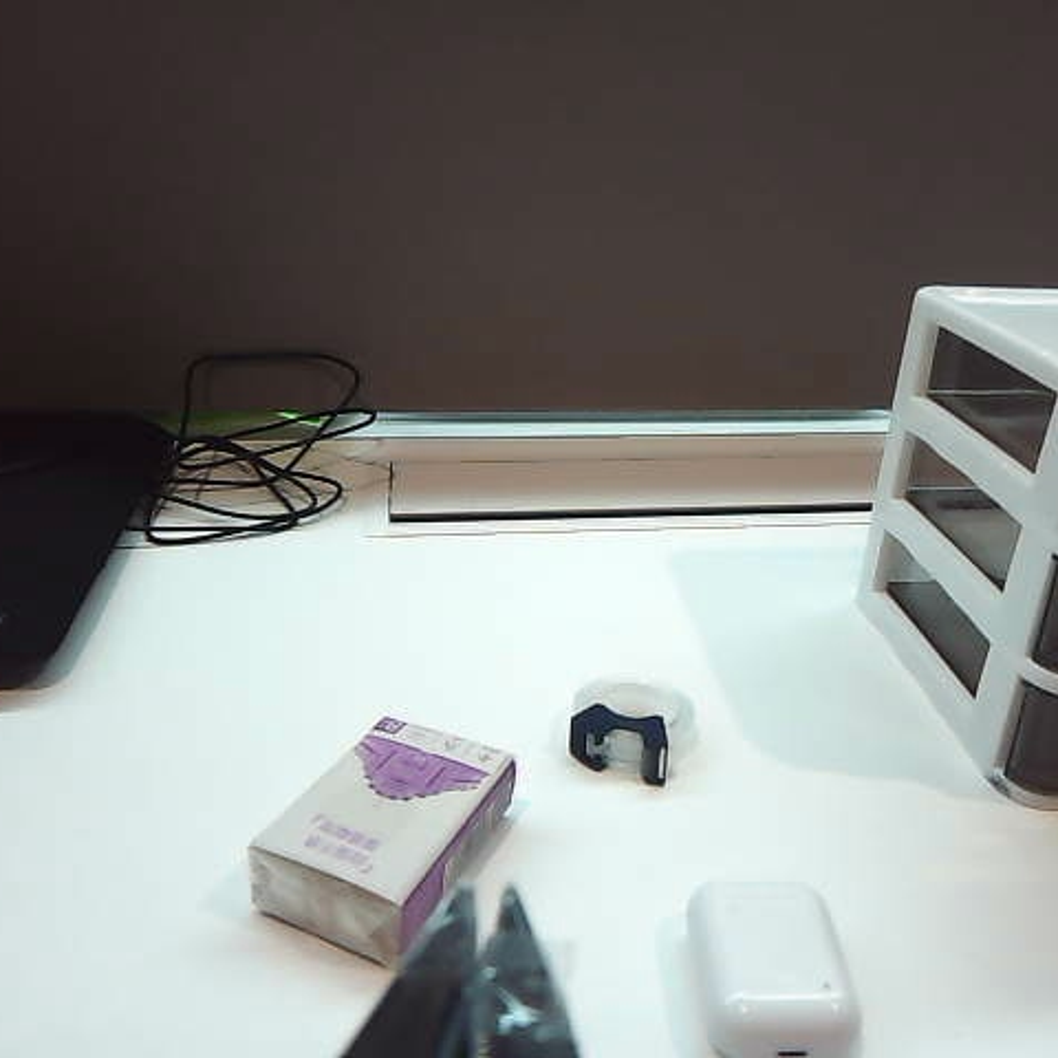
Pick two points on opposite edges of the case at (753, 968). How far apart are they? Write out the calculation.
Physical size ≈ 4.5 cm
Edges: (688, 968), (847, 968)
Size in the image = 847 - 688 = 159 px
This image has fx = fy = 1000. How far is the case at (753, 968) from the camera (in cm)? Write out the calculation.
Depth = focal length · physical size / size in the image = 1000 · 4.5 / 159 = 28.3 cm
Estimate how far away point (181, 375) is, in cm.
64.4
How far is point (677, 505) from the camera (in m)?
0.609
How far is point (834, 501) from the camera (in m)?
0.624
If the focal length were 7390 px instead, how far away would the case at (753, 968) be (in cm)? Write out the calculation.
Depth = focal length · physical size / size in the image = 7390 · 4.5 / 159 = 209.2 cm
